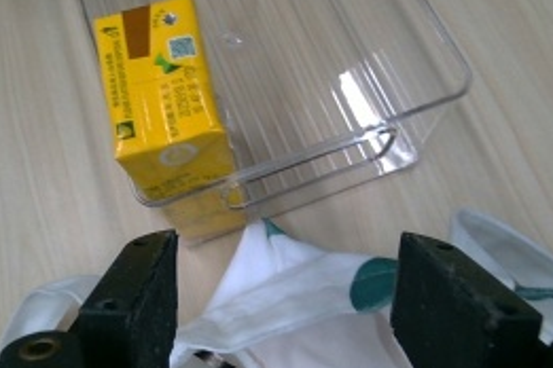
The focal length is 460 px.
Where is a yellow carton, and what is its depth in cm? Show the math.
Position in the image: (170, 149)
Edge pixels: (136, 9), (183, 194)
Span in the image = √((183 − 136)² + (194 − 9)²) = 191 px
Real span ≈ 7.5 cm
Distance from the camera = focal length × real span / span in the image = 460 × 7.5 / 191 = 18.1 cm
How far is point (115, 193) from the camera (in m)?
0.28
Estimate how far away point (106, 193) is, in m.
0.28
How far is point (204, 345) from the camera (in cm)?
18.7
